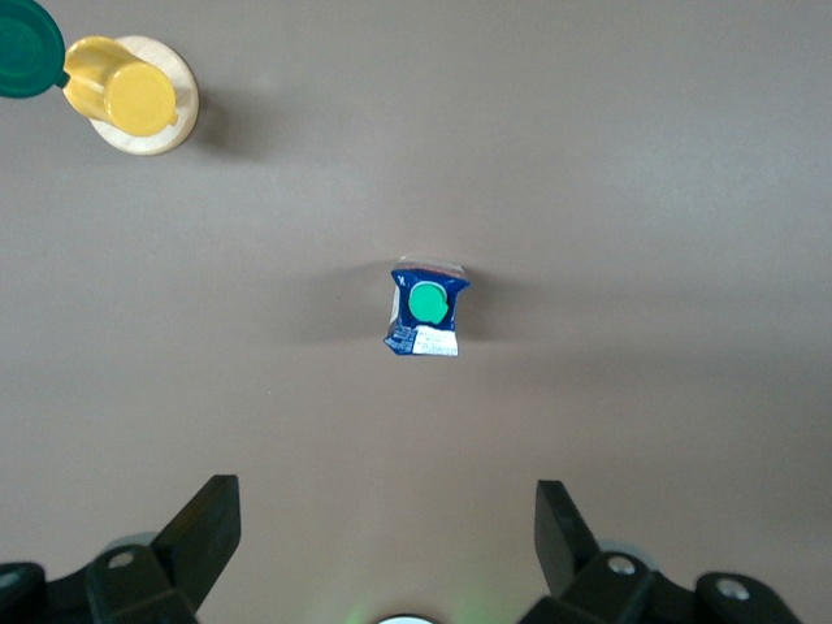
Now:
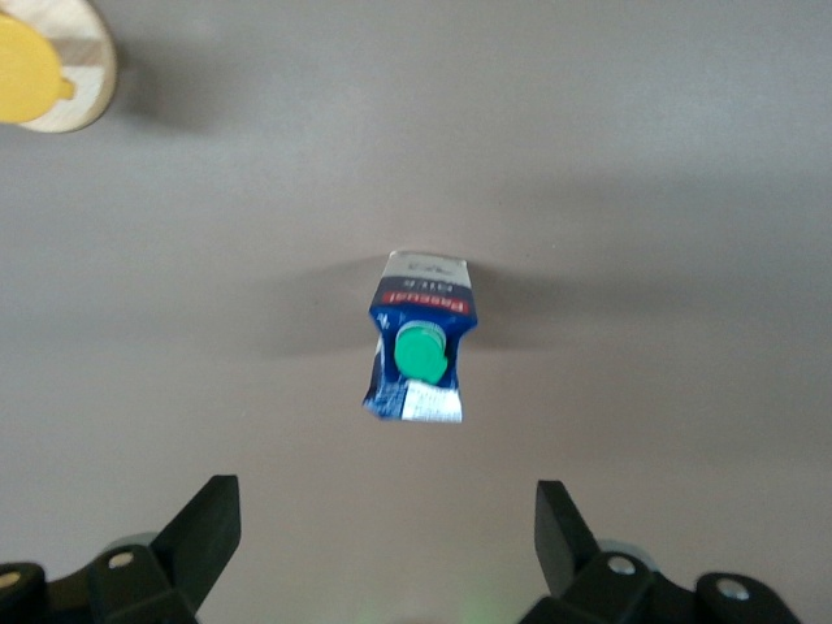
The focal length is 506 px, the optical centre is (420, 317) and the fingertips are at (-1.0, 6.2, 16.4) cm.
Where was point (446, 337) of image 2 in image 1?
[447, 293]
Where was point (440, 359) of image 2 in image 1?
[442, 305]
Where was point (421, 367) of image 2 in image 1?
[428, 313]
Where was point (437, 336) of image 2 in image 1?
[440, 290]
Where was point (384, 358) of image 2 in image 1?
[401, 307]
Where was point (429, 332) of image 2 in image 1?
[435, 287]
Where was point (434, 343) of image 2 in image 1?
[438, 294]
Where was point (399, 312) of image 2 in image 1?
[413, 275]
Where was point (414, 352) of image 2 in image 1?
[423, 301]
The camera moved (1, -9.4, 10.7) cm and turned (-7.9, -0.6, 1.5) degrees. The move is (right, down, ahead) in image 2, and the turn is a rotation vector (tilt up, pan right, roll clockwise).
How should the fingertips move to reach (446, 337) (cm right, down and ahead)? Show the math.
Match in image 1: (447, 293)
Lens distortion: small
Without the rotation = (447, 293) rotated by (7.9, 0.6, -1.5) degrees = (451, 221)
Shift in y = 221 - 337 = -116 px
Pixels from centre = 221 - 317 = -96 px
Depth = (focal length · move down - pixels from centre · move ahead) / shift = (506 · (-9.4) - (-96) · 10.7) / (-116) = (-4756.4 - (-1027.2)) / (-116) = -3729.2 / (-116) = 32.1 cm
Right of the camera = (x - centre x) · depth / focal length = (446 - 420) · 32.1 / 506 = 1.6 cm
Down from the camera = (y - centre y) · depth / focal length = (337 - 317) · 32.1 / 506 = 1.3 cm
Offset = (right, down, depth) - fingertips = (1.6, 1.3, 32.1) - (-1.0, 6.2, 16.4) = (2.6, -4.9, 15.7) cm
Between the fingers? no
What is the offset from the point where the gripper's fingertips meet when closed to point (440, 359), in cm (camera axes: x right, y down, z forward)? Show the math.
Match in image 1: (442, 305)
Lens distortion: small
Without the rotation = (442, 305) rotated by (7.9, 0.6, -1.5) degrees = (446, 234)
Shift in y = 234 - 359 = -125 px
Pixels from centre = 234 - 317 = -83 px
Depth = (focal length · move down - pixels from centre · move ahead) / shift = (506 · (-9.4) - (-83) · 10.7) / (-125) = (-4756.4 - (-888.1)) / (-125) = -3868.3 / (-125) = 30.9 cm
Right of the camera = (x - centre x) · depth / focal length = (440 - 420) · 30.9 / 506 = 1.2 cm
Down from the camera = (y - centre y) · depth / focal length = (359 - 317) · 30.9 / 506 = 2.6 cm
Offset = (right, down, depth) - fingertips = (1.2, 2.6, 30.9) - (-1.0, 6.2, 16.4) = (2.2, -3.6, 14.5) cm
Between the fingers? no
